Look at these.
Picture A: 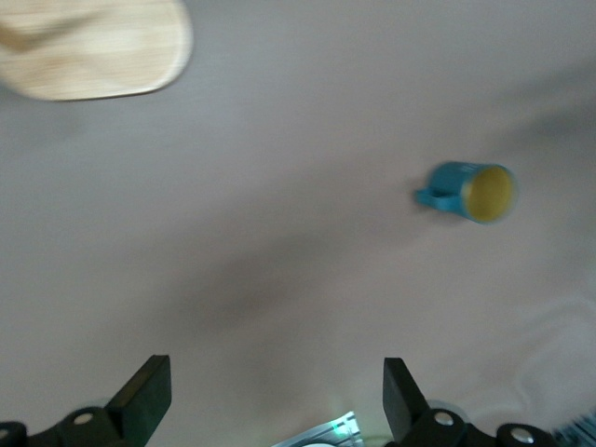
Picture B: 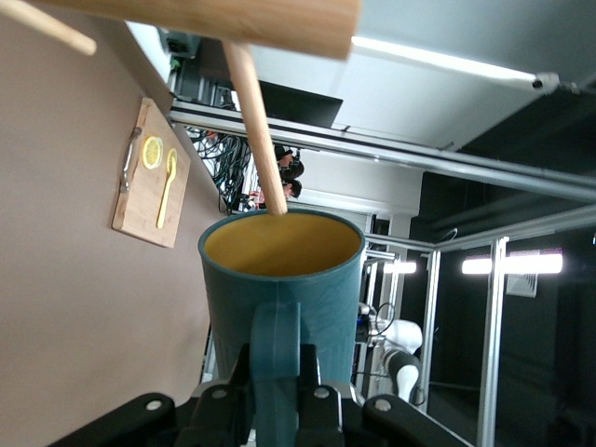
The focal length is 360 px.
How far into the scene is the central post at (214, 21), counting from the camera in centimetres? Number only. 12.4
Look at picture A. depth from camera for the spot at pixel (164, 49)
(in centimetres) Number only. 42.5
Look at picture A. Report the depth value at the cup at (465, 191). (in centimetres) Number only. 45.9
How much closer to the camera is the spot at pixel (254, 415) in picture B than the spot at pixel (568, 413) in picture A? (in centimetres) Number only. 59.4
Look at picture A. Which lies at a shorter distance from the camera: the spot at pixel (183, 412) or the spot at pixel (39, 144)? spot at pixel (39, 144)
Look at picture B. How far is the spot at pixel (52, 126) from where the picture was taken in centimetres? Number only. 40.4
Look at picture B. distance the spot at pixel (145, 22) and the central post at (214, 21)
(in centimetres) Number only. 2.8
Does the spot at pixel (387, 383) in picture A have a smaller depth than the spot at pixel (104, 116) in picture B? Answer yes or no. Yes
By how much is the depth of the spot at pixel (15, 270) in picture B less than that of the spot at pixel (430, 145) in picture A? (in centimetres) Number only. 15.4
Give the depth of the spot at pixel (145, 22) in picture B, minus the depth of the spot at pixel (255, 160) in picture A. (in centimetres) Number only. -34.8
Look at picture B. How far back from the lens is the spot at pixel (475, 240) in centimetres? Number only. 161.3
